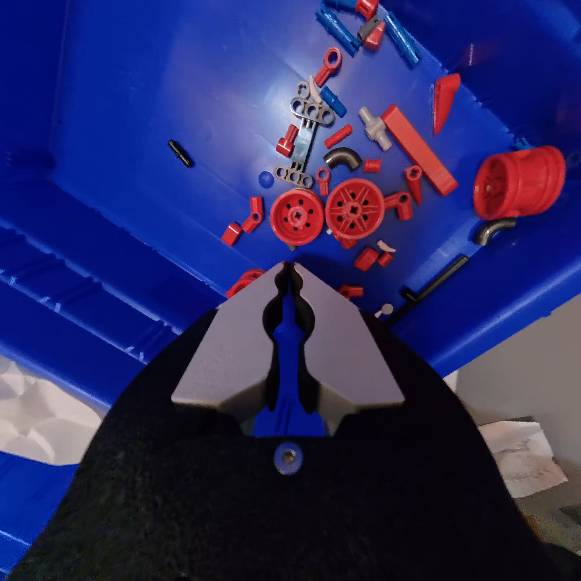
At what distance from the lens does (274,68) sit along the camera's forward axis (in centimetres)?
12.6

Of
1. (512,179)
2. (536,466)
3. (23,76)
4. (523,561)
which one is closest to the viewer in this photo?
(523,561)

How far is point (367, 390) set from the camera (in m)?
0.07

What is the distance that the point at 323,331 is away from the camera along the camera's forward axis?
0.09m

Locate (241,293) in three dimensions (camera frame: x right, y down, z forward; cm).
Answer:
(-2.2, 0.1, 10.7)

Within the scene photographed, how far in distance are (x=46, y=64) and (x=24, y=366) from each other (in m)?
0.16

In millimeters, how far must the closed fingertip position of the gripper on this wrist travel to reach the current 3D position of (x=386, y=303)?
75

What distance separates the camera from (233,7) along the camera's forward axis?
0.386ft

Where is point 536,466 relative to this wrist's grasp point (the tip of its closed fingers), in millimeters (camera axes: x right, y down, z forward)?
(226, 176, 71)

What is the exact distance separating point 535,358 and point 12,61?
0.37 m

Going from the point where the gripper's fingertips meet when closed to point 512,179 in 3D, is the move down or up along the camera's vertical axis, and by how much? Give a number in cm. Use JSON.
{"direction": "up", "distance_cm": 3.5}

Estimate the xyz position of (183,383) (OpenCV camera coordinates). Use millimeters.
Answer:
(-30, 26, 69)

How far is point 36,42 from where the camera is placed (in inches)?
5.00

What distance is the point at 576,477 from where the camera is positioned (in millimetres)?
227

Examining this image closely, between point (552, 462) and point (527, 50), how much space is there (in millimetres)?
318

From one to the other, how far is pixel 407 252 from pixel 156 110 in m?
0.17

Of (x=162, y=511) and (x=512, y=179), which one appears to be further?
(x=512, y=179)

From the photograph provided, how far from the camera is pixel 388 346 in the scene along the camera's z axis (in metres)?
0.08

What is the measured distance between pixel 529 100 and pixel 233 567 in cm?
17.4

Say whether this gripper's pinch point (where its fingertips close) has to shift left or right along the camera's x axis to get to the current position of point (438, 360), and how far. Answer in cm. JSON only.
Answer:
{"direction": "right", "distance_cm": 8.1}

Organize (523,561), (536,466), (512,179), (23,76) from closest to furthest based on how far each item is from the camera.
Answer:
(523,561) < (512,179) < (23,76) < (536,466)

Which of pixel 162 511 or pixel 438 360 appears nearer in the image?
pixel 162 511

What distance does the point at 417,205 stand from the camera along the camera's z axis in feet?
0.47

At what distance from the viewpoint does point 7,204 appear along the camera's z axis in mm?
143

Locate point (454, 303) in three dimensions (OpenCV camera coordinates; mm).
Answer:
(97, 8, 144)

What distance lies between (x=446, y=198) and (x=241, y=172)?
0.12m

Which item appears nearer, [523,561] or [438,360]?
[523,561]
